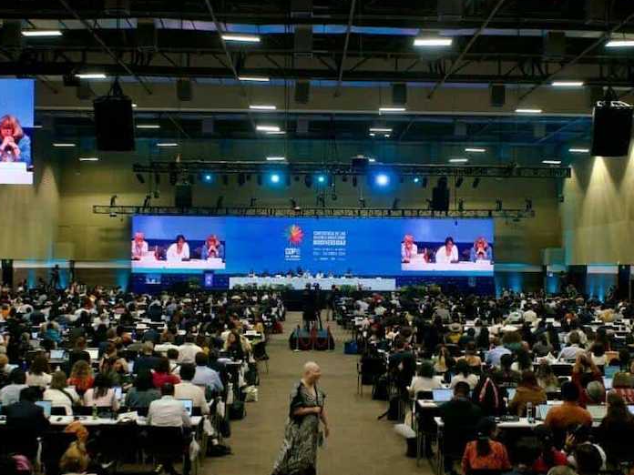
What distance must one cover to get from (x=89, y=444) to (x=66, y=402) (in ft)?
3.87

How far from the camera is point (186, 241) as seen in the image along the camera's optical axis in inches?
1603

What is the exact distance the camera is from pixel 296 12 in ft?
53.2

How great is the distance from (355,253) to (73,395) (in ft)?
103

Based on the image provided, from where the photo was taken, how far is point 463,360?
10095 millimetres

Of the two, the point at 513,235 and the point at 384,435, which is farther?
the point at 513,235

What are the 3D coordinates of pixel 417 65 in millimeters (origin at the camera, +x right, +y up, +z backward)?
(2819, 4805, -25574)

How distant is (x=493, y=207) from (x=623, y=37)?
2223 centimetres

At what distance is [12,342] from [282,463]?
24.1ft

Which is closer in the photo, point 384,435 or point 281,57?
point 384,435

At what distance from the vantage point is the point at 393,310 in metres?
24.6

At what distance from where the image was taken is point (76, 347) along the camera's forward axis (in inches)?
520

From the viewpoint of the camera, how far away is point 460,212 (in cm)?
4076

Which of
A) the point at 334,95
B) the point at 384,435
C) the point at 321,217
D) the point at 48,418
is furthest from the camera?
the point at 321,217

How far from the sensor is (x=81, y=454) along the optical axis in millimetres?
5726

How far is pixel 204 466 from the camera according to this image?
10.3 metres

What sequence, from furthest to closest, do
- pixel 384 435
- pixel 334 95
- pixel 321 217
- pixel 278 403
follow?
pixel 321 217 > pixel 334 95 > pixel 278 403 > pixel 384 435

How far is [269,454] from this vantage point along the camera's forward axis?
10928 mm

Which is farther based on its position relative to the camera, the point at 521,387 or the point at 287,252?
the point at 287,252

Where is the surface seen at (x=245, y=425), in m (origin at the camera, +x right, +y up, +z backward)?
(-1.02, -2.68, -13.06)

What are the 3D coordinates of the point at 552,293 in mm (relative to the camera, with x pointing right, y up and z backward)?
(10609, -2523, -41046)

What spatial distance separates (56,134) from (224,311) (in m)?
20.6

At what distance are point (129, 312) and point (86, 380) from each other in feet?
40.5
